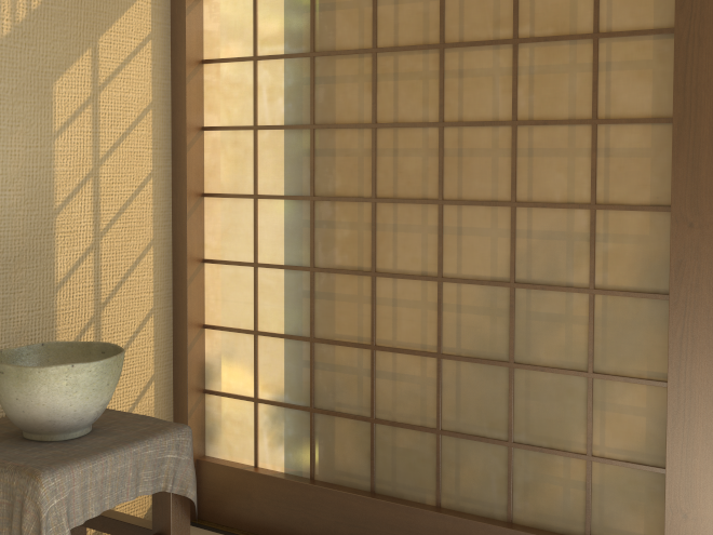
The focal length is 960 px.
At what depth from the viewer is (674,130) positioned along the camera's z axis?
255 centimetres

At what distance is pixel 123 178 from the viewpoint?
3396mm

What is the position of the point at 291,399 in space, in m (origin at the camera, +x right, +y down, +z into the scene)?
(-0.23, 0.47, 3.49)

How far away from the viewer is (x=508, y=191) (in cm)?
294

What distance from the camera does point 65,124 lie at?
10.4 feet

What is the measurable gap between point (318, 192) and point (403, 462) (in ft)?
3.15

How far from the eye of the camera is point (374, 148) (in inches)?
126

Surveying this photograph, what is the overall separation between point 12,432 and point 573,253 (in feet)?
5.53

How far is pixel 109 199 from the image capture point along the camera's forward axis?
11.0 ft

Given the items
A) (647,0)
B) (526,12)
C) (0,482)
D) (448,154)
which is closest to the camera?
(0,482)

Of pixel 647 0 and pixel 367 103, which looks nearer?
pixel 647 0

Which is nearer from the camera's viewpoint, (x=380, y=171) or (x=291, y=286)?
(x=380, y=171)

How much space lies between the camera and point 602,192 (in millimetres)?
2779

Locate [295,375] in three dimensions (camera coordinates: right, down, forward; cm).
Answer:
(-22, 38, 347)

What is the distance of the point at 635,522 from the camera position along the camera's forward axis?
9.25 ft

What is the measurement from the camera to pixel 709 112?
250 centimetres

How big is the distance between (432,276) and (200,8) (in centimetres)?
136

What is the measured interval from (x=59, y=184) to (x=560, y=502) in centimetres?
189

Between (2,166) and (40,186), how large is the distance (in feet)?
0.50

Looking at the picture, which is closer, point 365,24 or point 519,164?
point 519,164

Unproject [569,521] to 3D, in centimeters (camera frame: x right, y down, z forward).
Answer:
(65, 77, 294)

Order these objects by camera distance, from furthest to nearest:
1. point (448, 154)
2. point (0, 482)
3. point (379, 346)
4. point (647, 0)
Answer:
1. point (379, 346)
2. point (448, 154)
3. point (647, 0)
4. point (0, 482)

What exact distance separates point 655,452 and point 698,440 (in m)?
0.19
